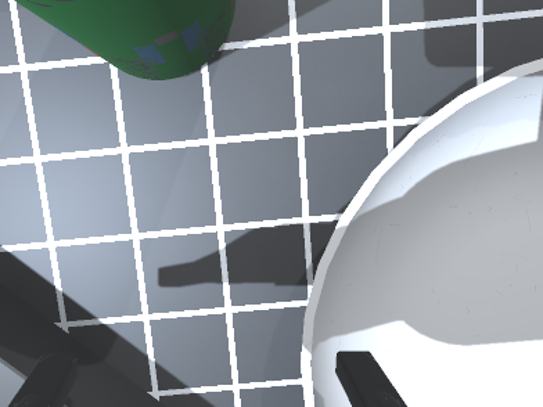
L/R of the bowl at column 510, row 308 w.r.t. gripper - right
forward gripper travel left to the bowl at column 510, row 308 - 5.5 cm
